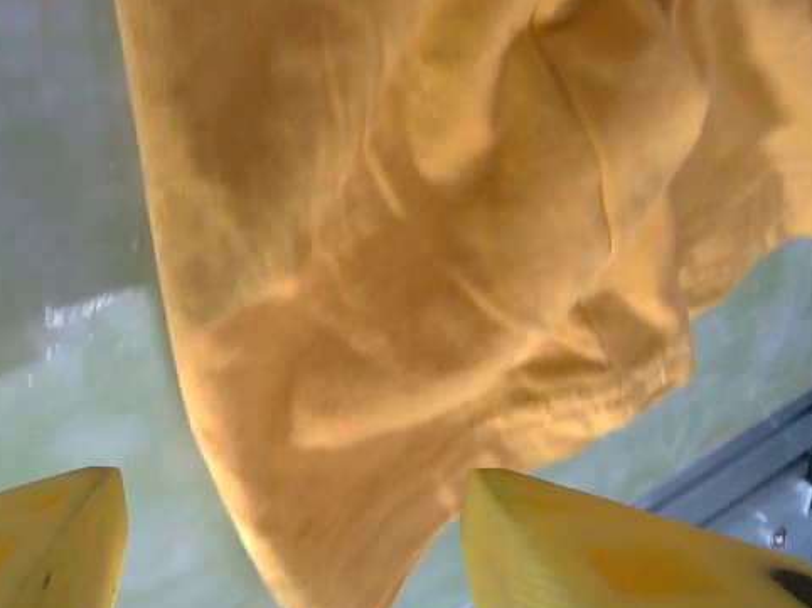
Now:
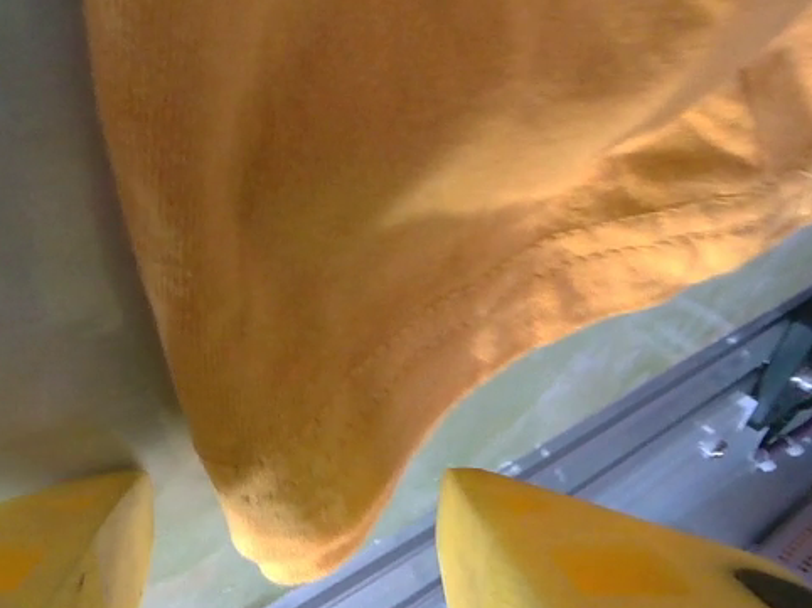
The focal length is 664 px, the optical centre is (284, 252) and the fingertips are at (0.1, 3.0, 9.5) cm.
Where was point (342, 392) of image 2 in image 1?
[344, 541]
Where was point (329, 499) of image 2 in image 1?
[343, 606]
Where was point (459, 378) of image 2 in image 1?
[432, 519]
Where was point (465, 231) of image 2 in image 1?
[415, 434]
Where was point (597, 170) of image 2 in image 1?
[500, 378]
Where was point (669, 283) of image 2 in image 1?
[579, 438]
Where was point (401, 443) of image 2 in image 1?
[397, 569]
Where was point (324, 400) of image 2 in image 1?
[332, 548]
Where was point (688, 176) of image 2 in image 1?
[563, 374]
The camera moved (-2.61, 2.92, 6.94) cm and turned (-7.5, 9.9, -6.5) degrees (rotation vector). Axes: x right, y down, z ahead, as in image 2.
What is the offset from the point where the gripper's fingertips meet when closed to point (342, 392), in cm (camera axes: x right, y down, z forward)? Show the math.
In image 1: (344, 541)
Lens distortion: small
Corrected for the turn = (344, 541) rotated by (7.5, -9.9, 6.5) degrees = (202, 442)
Shift in x = 202 - 342 = -140 px
Pixels from centre = 202 - 284 = -82 px
Depth = (focal length * move right - pixels from centre * move ahead) / shift = (664 * (-2.61) - (-82) * 6.94) / (-140) = (-1733.04 - (-569.08)) / (-140) = -1163.96 / (-140) = 8.3 cm
Right of the camera = (x - centre x) * depth / focal length = (342 - 284) * 8.3 / 664 = 0.7 cm
Down from the camera = (y - centre y) * depth / focal length = (392 - 252) * 8.3 / 664 = 1.8 cm
From the fingertips = (right, down, depth) - fingertips = (0.7, 1.8, 8.3) - (0.1, 3.0, 9.5) = (0.6, -1.2, -1.2) cm
Between the fingers? maybe
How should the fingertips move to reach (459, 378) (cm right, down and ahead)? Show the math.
In image 1: (432, 519)
Lens distortion: small
Corrected for the turn = (432, 519) rotated by (7.5, -9.9, 6.5) degrees = (287, 426)
Shift in x = 287 - 459 = -172 px
Pixels from centre = 287 - 284 = 3 px
Depth = (focal length * move right - pixels from centre * move ahead) / shift = (664 * (-2.61) - 3 * 6.94) / (-172) = (-1733.04 - 20.82) / (-172) = -1753.86 / (-172) = 10.2 cm
Right of the camera = (x - centre x) * depth / focal length = (459 - 284) * 10.2 / 664 = 2.7 cm
Down from the camera = (y - centre y) * depth / focal length = (378 - 252) * 10.2 / 664 = 1.9 cm
From the fingertips = (right, down, depth) - fingertips = (2.7, 1.9, 10.2) - (0.1, 3.0, 9.5) = (2.6, -1.1, 0.7) cm
Between the fingers? maybe
